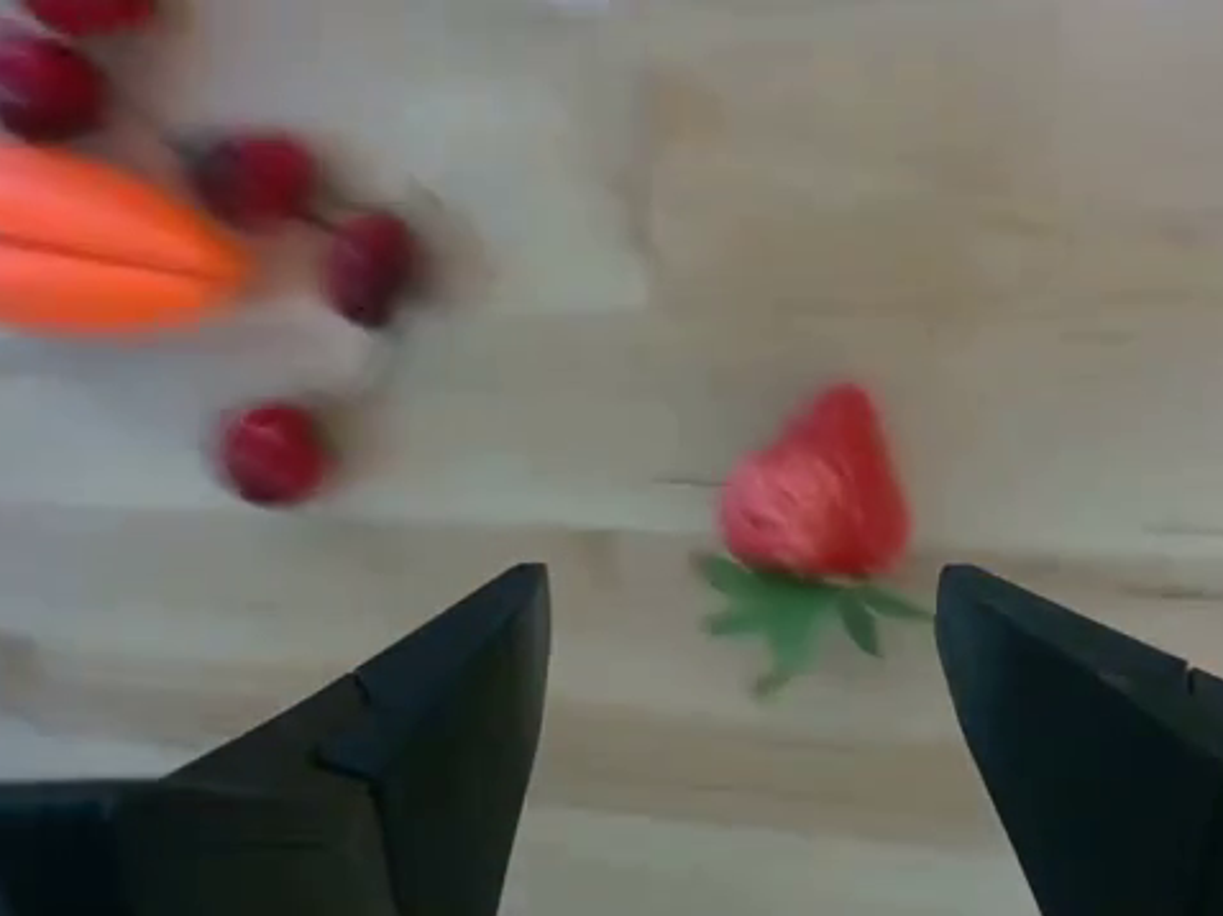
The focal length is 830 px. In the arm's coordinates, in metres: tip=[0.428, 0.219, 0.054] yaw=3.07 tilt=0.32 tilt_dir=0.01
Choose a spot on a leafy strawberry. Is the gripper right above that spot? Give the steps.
Leafy strawberry: pixel (817, 492)
Going straight down, the gripper lands at: (814, 501)
Error right in the image ≈ 0.001 m
Error up in the image ≈ 0.001 m
Image right, in the arm's axes = (cos(yaw), sin(yaw)) = (cos(3.07), sin(3.07)) = (-0.997, 0.072)
Image up, in the arm's axes = (-sin(yaw), cos(yaw)) = (-0.072, -0.997)
Move = error right × image right + error up × image up = 0.001 × (-0.997, 0.072) + 0.001 × (-0.072, -0.997) = (-0.001, -0.001) m
New position = tip + move = (0.428, 0.219) + (-0.001, -0.001) = (0.427, 0.218) m
Length of the move = √((-0.001)² + (-0.001)²) = 0.001 m
Lined up (within 0.02 m)? 0.001 < 0.02, so yes
